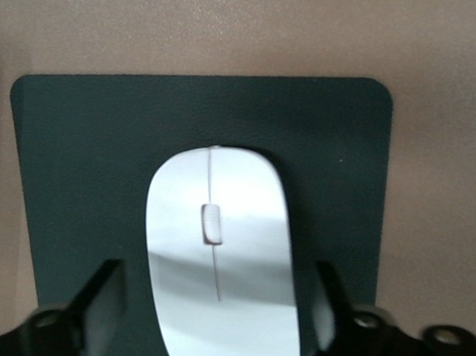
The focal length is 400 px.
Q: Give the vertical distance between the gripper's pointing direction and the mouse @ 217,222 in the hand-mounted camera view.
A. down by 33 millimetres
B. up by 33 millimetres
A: B.
